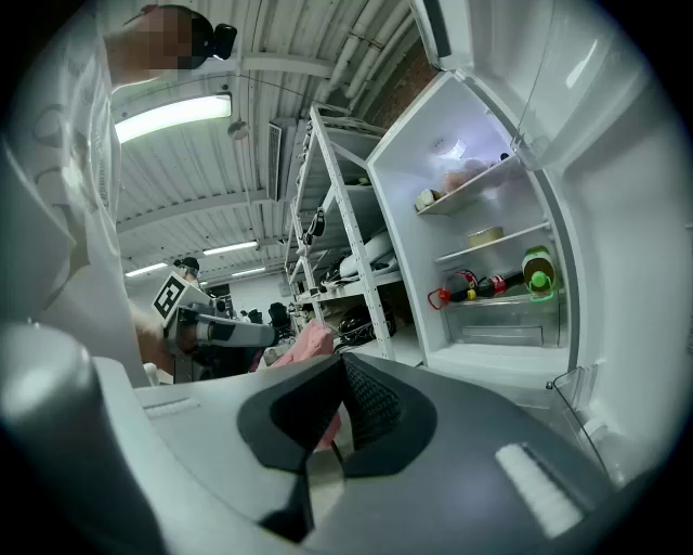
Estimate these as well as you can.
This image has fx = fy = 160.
direct distance the spot at (291, 180)–the spot at (312, 208) (cm)	88
additional distance the spot at (458, 347) beyond the spot at (493, 332) (cm)	9
camera range to the spot at (196, 228) (cm)	253
